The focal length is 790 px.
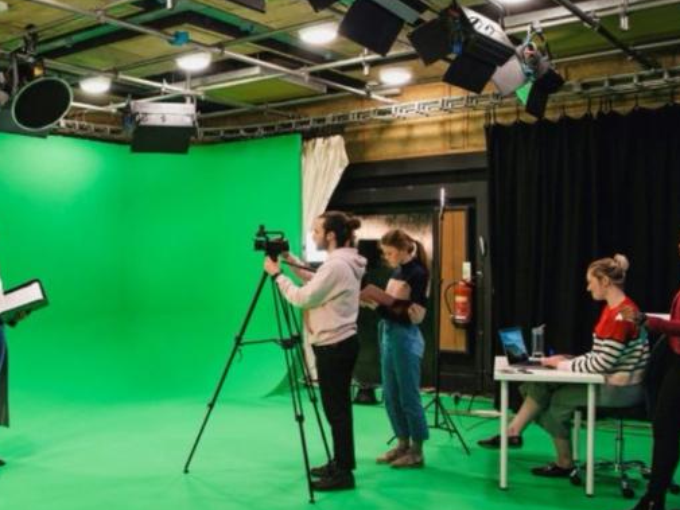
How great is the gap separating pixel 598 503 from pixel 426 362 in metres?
3.44

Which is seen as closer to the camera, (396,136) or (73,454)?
(73,454)

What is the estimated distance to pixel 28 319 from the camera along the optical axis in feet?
24.8

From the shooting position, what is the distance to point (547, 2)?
17.0 ft

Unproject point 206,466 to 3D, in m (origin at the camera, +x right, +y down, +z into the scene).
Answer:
(-0.80, 1.27, 4.74)

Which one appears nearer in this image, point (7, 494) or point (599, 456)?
point (7, 494)

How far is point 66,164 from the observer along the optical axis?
788cm

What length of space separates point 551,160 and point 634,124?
70 cm

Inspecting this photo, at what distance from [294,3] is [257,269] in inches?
135

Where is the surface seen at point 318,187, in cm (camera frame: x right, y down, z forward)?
(-21, -66, 776)

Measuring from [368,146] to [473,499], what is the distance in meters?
4.44

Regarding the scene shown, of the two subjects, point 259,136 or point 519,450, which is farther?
point 259,136

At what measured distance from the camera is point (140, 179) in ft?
27.6

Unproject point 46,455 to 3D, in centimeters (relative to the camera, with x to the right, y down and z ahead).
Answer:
(-185, 126, 495)

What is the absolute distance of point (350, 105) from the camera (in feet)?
25.8

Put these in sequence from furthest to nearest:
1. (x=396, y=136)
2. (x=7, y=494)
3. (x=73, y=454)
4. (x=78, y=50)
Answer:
(x=396, y=136) → (x=78, y=50) → (x=73, y=454) → (x=7, y=494)

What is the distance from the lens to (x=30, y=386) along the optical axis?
7.23 metres

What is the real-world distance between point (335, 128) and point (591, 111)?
251cm

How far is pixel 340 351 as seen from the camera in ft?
13.4

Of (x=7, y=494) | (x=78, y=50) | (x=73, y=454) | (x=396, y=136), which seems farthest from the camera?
(x=396, y=136)

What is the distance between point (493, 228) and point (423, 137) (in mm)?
1280

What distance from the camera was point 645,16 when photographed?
5.20 m

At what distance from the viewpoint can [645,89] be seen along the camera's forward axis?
5.91 meters
